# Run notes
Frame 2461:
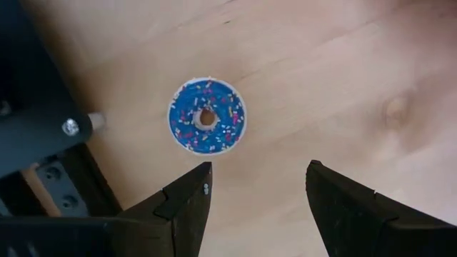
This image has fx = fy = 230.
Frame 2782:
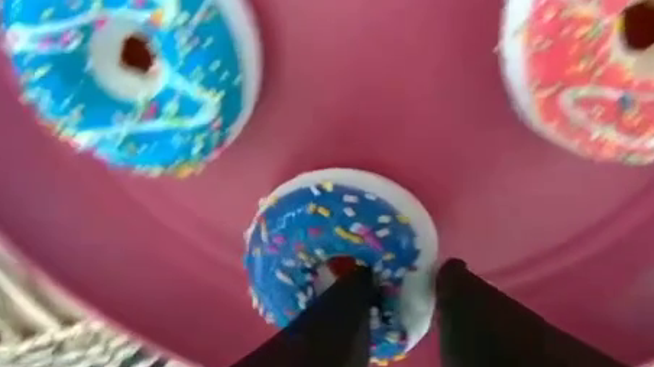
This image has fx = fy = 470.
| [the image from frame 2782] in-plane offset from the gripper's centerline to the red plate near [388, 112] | 0.2 inches to the left and 1.5 inches up |
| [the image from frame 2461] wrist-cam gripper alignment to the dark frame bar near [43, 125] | 4.4 inches to the left and 0.6 inches up |
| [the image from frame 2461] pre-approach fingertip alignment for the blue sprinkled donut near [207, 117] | 0.9 inches to the left and 0.6 inches up |
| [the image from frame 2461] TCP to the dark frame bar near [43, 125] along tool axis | 0.8 inches |
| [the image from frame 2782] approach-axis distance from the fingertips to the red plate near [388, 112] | 0.3 inches |
